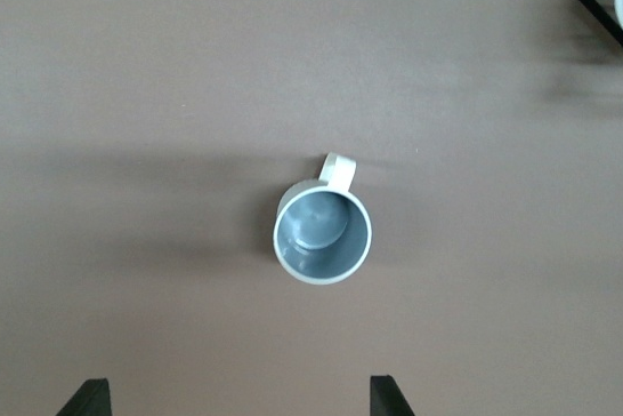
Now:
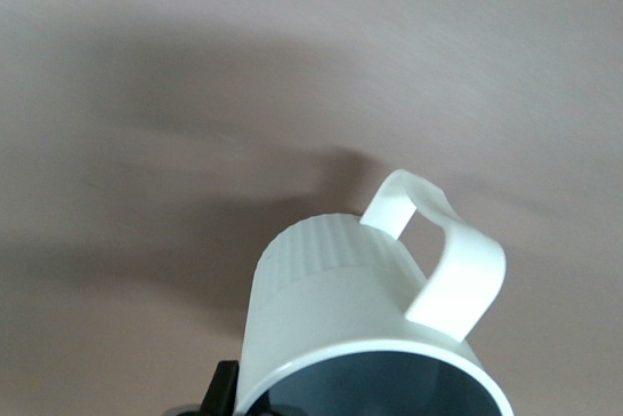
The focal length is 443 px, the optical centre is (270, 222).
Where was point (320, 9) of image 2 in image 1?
[215, 33]
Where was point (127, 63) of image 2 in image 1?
[128, 74]
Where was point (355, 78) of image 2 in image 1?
[238, 62]
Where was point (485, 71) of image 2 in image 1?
[298, 48]
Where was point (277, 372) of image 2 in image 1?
moved
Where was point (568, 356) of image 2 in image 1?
[386, 191]
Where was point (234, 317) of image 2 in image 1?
[202, 202]
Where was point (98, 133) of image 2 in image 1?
[117, 111]
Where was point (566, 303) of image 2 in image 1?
[374, 160]
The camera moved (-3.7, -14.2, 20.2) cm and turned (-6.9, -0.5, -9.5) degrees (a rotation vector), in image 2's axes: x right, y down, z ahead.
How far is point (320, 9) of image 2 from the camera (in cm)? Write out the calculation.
In image 1: (215, 33)
Lens distortion: small
Without the rotation = (215, 33) rotated by (6.9, 0.5, 9.5) degrees = (254, -40)
Disparity in x = 254 - 320 = -66 px
Pixels from centre = 254 - 270 = -16 px
Depth = (focal length · move right - pixels from centre · move ahead) / disparity = (443 · (-3.7) - (-16) · 20.2) / (-66) = (-1639.1 - (-323.2)) / (-66) = -1315.9 / (-66) = 19.9 cm
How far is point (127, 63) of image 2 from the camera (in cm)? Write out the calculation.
In image 1: (128, 74)
Lens distortion: small
Without the rotation = (128, 74) rotated by (6.9, 0.5, 9.5) degrees = (157, -10)
Disparity in y = -10 - 63 = -73 px
Pixels from centre = -10 - 222 = -232 px
Depth = (focal length · move down - pixels from centre · move ahead) / disparity = (443 · (-14.2) - (-232) · 20.2) / (-73) = (-6290.6 - (-4686.4)) / (-73) = -1604.2 / (-73) = 22.0 cm
